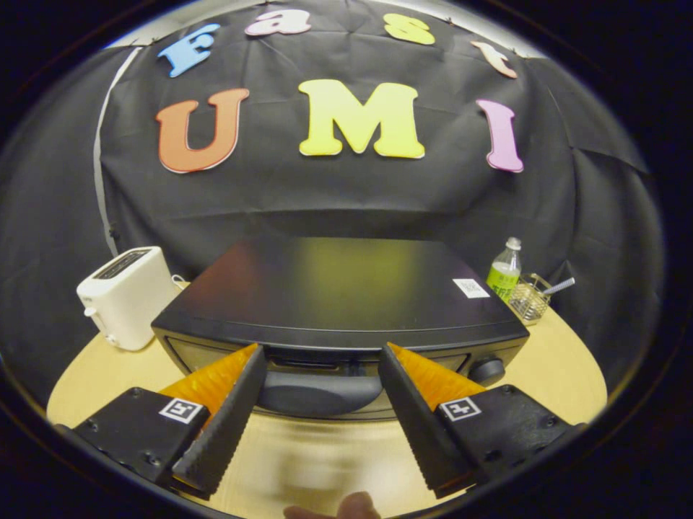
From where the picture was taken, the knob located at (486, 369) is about 147 millimetres away.
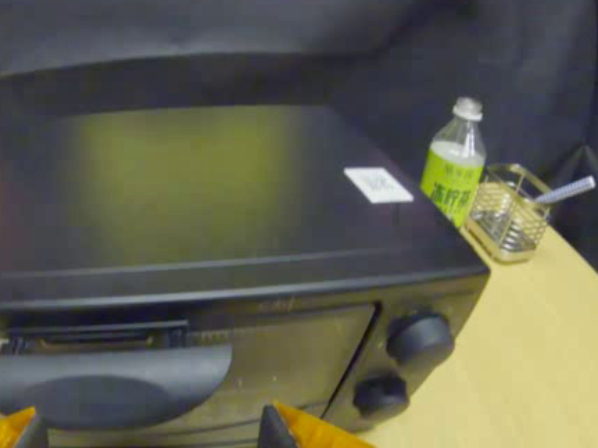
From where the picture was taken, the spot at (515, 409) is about 330 millimetres away.
